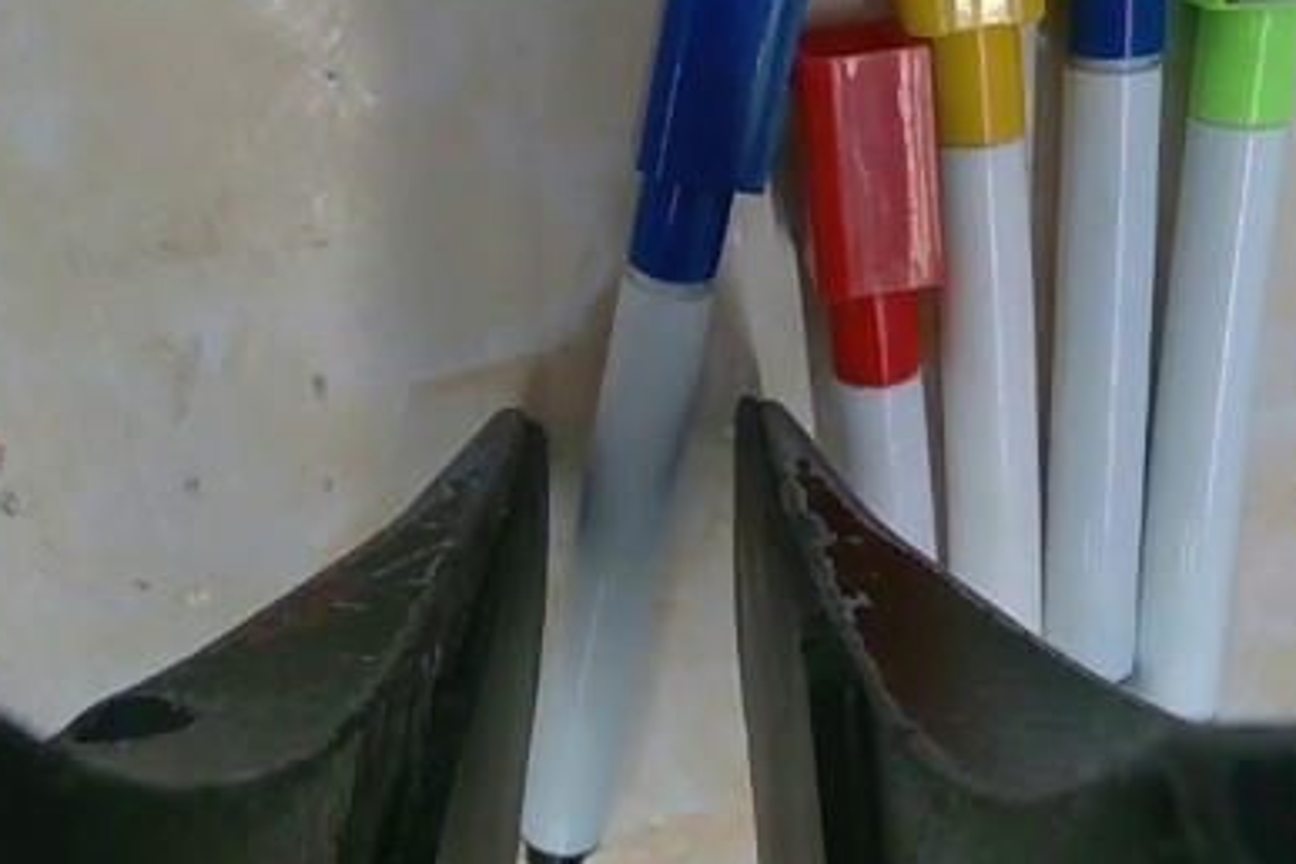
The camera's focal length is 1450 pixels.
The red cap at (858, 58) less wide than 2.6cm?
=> Yes.
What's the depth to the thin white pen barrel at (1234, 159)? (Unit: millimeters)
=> 135mm.
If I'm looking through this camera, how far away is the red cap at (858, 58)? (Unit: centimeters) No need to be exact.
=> 13cm.
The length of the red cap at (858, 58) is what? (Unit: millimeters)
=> 35mm.
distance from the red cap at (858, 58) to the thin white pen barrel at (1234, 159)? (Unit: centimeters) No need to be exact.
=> 4cm.
